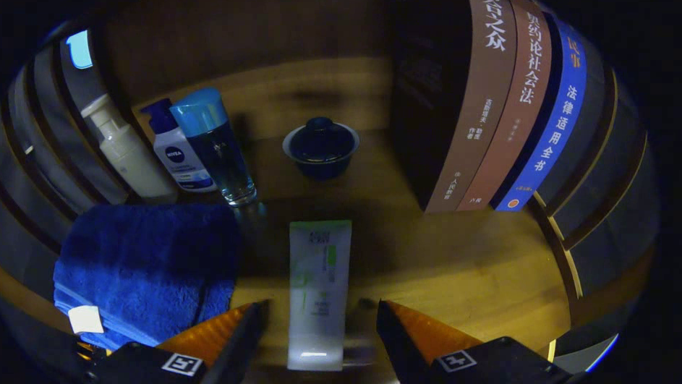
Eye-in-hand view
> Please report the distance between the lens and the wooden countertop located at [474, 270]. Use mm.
~172mm
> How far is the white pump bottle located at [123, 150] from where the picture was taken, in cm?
~16cm
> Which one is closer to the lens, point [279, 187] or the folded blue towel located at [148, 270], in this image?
the folded blue towel located at [148, 270]
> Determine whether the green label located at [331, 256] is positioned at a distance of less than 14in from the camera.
yes
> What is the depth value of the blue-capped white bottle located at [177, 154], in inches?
~8in
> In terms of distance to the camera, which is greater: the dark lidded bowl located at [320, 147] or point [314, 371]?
the dark lidded bowl located at [320, 147]
